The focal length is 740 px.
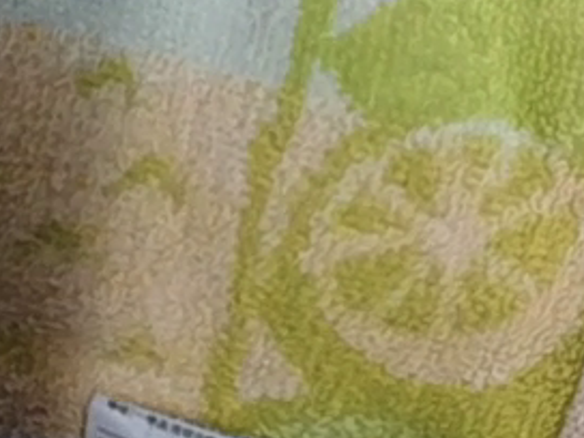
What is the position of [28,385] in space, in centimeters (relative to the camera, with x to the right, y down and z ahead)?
(-3.8, 2.5, 10.3)

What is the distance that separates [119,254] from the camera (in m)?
0.099

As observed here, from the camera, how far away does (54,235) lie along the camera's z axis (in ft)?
0.321

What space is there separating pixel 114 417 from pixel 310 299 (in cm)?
3.4

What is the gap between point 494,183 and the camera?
0.092 metres

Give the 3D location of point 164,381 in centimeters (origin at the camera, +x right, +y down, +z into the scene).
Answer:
(-1.8, 2.3, 10.1)

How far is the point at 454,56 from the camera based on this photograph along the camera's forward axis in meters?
0.089

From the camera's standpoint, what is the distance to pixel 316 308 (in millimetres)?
96

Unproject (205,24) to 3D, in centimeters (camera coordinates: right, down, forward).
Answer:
(-1.1, -2.5, 9.3)

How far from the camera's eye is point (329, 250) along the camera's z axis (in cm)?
9.5

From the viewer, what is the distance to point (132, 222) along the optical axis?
9.8cm

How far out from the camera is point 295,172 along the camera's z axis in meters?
0.094

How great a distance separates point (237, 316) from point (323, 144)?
1.01 inches

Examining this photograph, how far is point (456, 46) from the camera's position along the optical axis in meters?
0.089

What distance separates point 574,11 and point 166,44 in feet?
0.174

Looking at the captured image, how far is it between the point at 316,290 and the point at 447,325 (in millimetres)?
18

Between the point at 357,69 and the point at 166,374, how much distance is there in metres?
0.049

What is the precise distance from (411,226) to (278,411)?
0.031 metres
